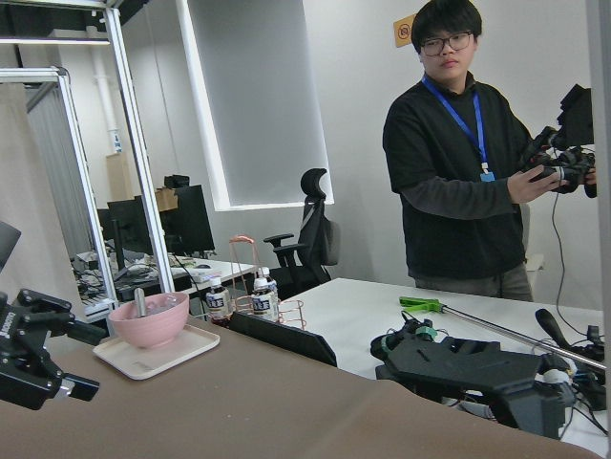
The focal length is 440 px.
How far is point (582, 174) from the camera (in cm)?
88.5
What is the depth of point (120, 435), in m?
0.65
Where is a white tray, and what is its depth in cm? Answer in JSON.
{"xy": [136, 362], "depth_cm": 85.2}
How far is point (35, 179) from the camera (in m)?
1.34
